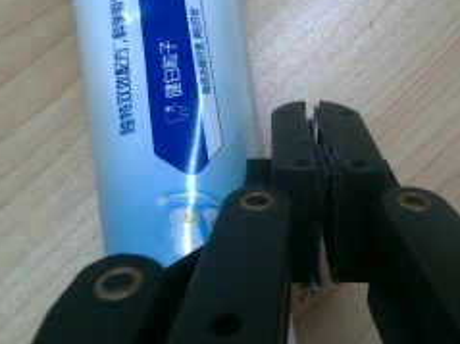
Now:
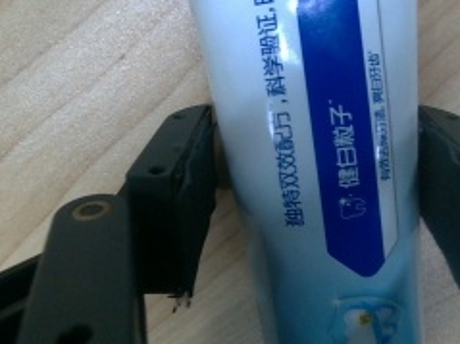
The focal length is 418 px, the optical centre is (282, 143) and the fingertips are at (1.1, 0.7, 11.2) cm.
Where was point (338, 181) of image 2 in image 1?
[165, 93]
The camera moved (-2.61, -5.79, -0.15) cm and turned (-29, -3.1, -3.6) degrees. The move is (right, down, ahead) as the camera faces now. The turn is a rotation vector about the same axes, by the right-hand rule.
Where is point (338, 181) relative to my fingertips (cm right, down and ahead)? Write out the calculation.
Same point in image 1: (165, 93)
Lens distortion: small
Without the rotation = (165, 93) rotated by (29, 3.1, 3.6) degrees = (178, -165)
Disparity in y = -165 - 181 = -346 px
Pixels from centre = -165 - 143 = -308 px
Depth = (focal length * move down - pixels from centre * move ahead) / disparity = (418 * (-5.79) - (-308) * (-0.15)) / (-346) = (-2420.22 - 46.2) / (-346) = -2466.42 / (-346) = 7.1 cm
Right of the camera = (x - centre x) * depth / focal length = (338 - 282) * 7.1 / 418 = 1.0 cm
Down from the camera = (y - centre y) * depth / focal length = (181 - 143) * 7.1 / 418 = 0.6 cm
Offset = (right, down, depth) - fingertips = (1.0, 0.6, 7.1) - (1.1, 0.7, 11.2) = (-0.1, -0.1, -4.1) cm
Would the fingertips close on that exact spot? maybe
